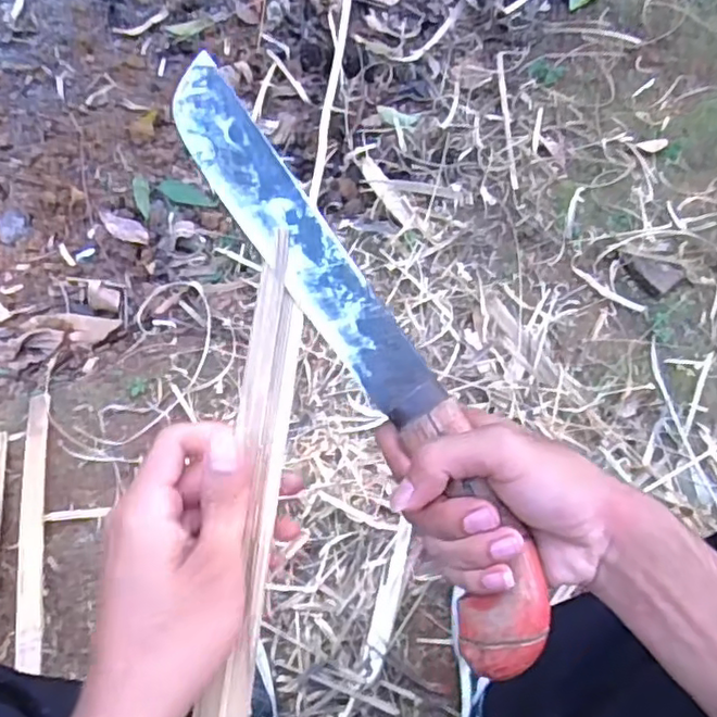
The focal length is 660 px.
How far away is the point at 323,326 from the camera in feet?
1.136

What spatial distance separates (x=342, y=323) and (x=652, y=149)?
2.909 ft

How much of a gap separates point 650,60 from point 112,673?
123.3 cm

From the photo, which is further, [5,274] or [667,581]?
[5,274]

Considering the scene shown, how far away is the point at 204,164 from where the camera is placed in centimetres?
35.8

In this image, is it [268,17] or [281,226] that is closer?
[281,226]

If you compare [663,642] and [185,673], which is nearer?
[185,673]

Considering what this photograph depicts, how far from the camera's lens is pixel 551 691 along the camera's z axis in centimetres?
52.9

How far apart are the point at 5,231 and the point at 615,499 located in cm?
104.0

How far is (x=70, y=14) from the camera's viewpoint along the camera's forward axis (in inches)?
44.93

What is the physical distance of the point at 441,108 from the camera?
114.4 centimetres

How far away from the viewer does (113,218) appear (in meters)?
1.022

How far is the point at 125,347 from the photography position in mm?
949

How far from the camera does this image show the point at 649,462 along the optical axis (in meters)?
0.829

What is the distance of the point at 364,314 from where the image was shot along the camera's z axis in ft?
1.126

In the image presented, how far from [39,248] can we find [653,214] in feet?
3.079

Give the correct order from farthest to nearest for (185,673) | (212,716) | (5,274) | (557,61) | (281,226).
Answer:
(557,61), (5,274), (281,226), (212,716), (185,673)

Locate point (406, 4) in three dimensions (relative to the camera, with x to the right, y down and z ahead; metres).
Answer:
(0.092, -0.672, 1.259)

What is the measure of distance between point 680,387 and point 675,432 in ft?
0.221

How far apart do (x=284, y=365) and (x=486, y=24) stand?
114.8 cm

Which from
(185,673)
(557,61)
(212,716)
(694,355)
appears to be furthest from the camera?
(557,61)

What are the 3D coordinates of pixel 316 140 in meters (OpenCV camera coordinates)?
(-0.069, -0.357, 1.086)

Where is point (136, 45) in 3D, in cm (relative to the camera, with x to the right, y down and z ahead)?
(-38.7, -54.6, 115.5)
